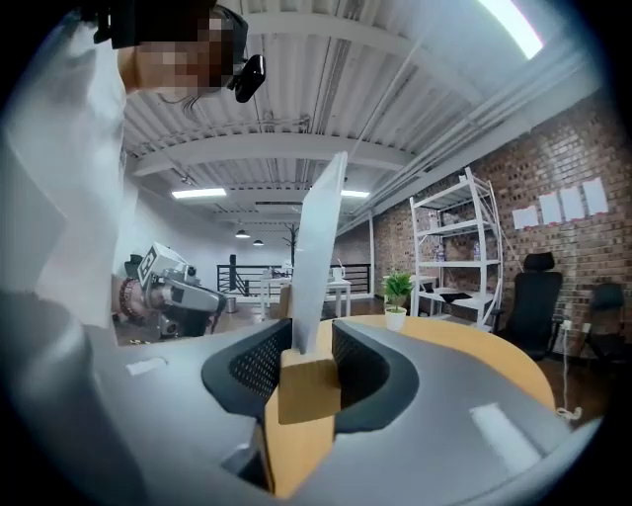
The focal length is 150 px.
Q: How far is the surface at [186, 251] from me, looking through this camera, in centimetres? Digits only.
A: 393.7
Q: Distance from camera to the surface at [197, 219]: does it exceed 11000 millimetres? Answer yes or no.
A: No.
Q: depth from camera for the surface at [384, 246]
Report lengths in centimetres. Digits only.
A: 389.0
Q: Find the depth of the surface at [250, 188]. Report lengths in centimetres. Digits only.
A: 391.3
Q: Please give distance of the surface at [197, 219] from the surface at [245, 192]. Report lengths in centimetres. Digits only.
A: 236.1
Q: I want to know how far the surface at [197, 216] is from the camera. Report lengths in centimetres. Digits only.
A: 451.6
